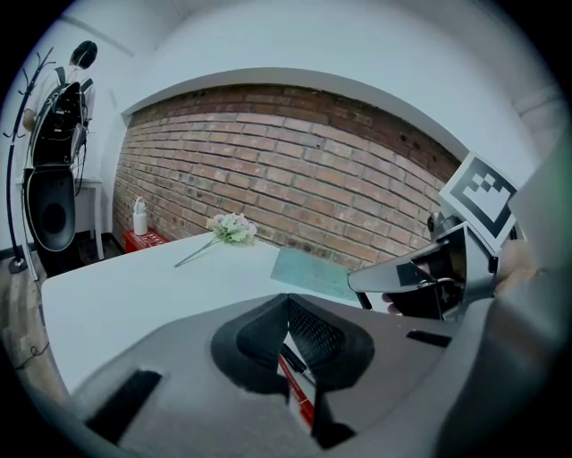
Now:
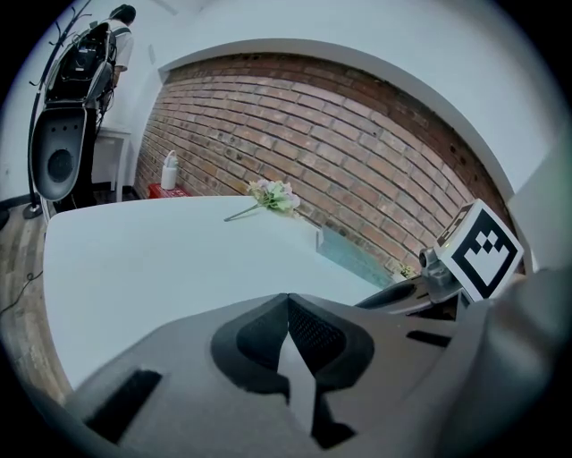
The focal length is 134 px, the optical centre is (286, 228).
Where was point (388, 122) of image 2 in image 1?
[330, 131]
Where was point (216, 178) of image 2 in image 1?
[183, 217]
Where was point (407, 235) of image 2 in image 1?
[373, 236]
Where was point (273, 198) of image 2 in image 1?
[227, 232]
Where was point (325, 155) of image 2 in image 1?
[275, 178]
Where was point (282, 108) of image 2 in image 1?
[230, 141]
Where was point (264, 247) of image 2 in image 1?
[209, 285]
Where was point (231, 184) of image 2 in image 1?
[197, 221]
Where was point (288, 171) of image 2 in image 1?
[244, 200]
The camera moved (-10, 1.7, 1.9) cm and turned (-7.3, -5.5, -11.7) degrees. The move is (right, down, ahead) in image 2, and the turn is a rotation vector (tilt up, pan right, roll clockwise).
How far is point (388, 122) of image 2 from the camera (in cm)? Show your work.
Same point in image 1: (330, 131)
Lens distortion: too large to triangulate
Depth ≈ 36.9 cm
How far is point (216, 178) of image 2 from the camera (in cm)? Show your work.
Same point in image 1: (183, 217)
Lens distortion: too large to triangulate
Depth ≈ 63.3 cm
